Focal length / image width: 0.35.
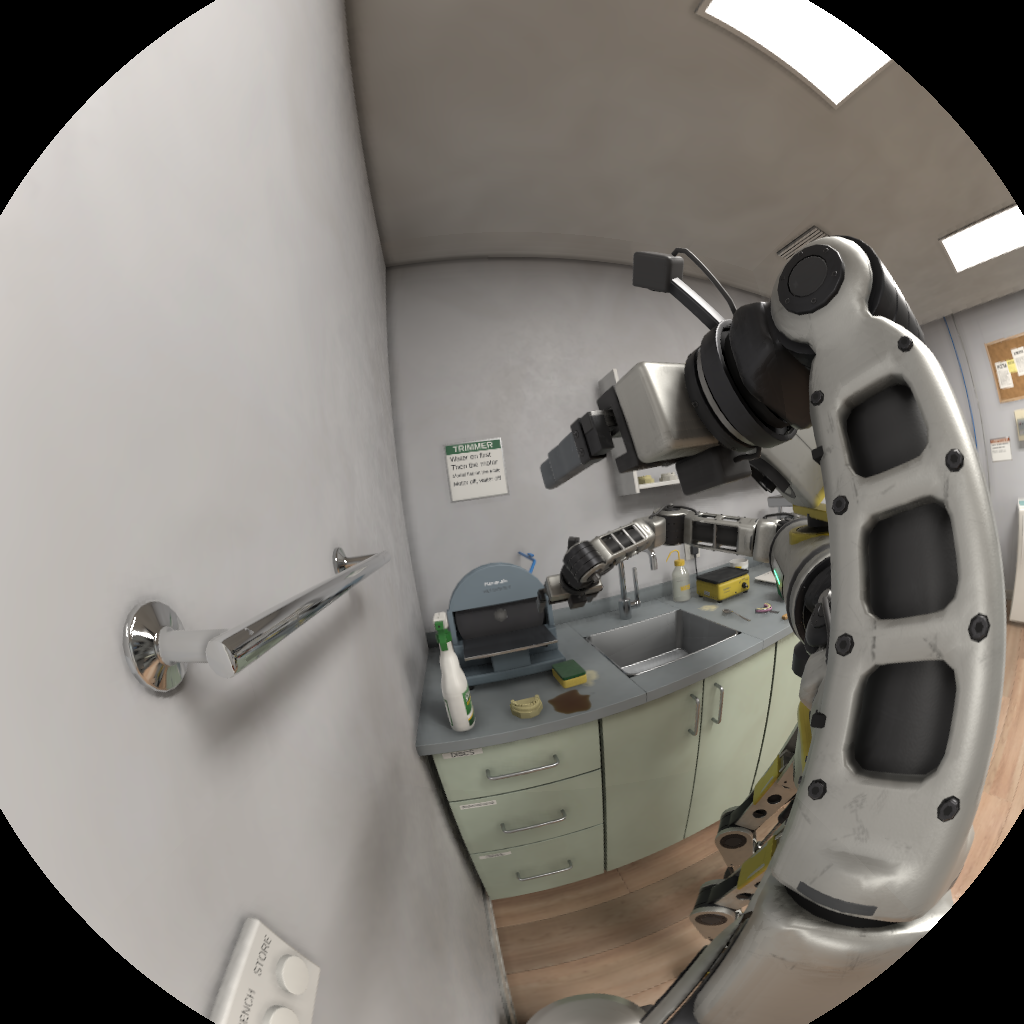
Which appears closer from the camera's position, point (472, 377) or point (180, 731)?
point (180, 731)

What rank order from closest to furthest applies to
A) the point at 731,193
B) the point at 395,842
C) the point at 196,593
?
the point at 196,593 < the point at 395,842 < the point at 731,193

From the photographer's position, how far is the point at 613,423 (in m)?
0.189

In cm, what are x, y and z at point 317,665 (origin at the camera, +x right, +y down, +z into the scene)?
(-20.4, 16.1, 31.2)

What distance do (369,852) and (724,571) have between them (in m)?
1.449

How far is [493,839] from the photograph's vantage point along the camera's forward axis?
66.5 centimetres

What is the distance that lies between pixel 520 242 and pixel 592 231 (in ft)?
1.022

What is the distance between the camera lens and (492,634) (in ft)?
3.206

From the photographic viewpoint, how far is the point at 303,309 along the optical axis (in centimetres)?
36.7

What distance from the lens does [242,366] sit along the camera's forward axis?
229 millimetres

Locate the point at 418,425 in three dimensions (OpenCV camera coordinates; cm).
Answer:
(-33.9, -31.4, 123.8)

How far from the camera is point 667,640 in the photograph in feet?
3.882

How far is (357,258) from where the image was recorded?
0.678 m

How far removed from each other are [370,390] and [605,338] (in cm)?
102.7

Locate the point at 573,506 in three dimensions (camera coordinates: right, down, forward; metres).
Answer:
(0.232, -0.021, 1.331)

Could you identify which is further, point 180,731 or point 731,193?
point 731,193

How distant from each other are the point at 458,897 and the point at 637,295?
7.354 feet

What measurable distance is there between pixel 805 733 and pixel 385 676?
2.442 ft

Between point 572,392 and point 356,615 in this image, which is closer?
point 356,615

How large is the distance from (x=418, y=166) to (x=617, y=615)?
172.8cm

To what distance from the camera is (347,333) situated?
0.610 m

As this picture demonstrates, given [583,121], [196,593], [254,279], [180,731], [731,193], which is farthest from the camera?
[731,193]

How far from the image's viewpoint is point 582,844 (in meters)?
0.707
